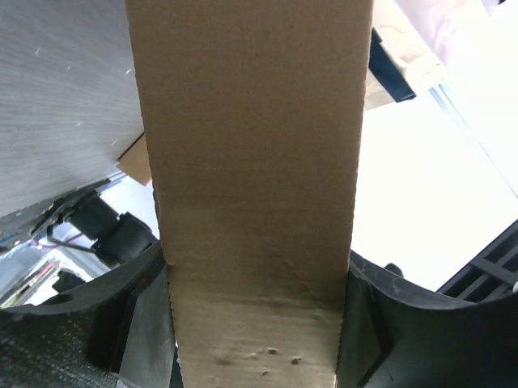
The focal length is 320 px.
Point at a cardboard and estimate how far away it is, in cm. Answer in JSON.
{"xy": [251, 85], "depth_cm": 8.3}
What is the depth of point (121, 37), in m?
0.21
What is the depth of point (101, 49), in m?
0.20
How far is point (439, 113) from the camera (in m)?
0.88
